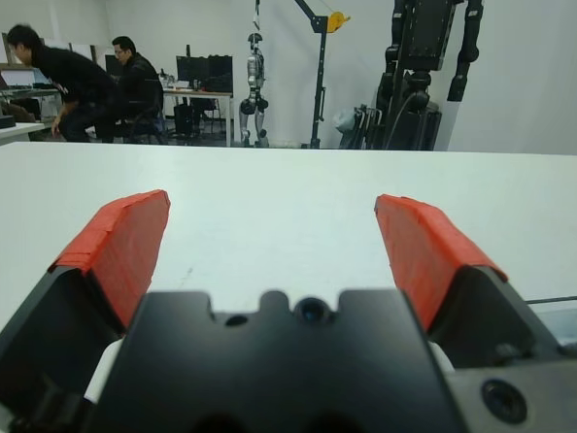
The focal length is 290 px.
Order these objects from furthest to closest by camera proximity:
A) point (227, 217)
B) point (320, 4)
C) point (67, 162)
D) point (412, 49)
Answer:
point (320, 4) > point (412, 49) > point (67, 162) > point (227, 217)

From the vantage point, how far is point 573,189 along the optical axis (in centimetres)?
48.2

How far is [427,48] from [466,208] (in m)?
1.709

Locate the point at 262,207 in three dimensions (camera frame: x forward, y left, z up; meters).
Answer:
(0.351, 0.031, 0.011)

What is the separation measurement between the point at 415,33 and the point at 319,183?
5.554 ft

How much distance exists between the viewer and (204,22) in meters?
4.091

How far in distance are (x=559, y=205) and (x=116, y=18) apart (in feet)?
17.638

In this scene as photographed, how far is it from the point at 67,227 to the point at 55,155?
0.348 m

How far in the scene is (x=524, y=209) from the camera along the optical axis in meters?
0.389

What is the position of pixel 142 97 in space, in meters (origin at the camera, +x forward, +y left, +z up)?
(2.477, 1.252, 1.018)

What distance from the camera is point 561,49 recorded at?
2153 millimetres

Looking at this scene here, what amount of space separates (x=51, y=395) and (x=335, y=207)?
331 mm

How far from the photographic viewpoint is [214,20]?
161.05 inches

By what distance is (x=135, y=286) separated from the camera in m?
0.092

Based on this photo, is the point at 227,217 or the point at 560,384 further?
the point at 227,217

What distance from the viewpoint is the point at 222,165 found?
1.688 feet

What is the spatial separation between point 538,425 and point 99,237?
0.102m

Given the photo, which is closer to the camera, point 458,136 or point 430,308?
point 430,308

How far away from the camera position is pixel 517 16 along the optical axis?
207.9 centimetres

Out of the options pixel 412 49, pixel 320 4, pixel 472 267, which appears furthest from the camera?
pixel 320 4

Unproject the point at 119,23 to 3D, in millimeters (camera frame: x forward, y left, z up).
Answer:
(4080, 2386, 2731)

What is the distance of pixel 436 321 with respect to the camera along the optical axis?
0.281ft

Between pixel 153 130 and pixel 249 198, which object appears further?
pixel 153 130
